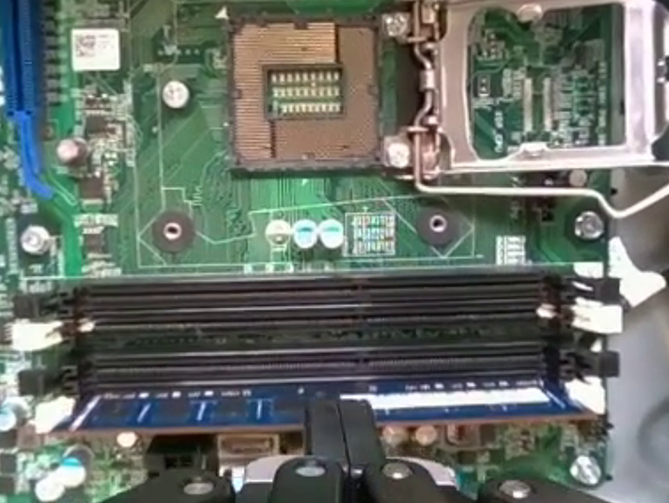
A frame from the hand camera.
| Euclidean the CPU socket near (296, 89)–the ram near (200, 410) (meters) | 0.091 |
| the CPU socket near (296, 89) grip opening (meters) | 0.039 |
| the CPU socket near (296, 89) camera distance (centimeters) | 19.4 |
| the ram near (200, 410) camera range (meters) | 0.185 |
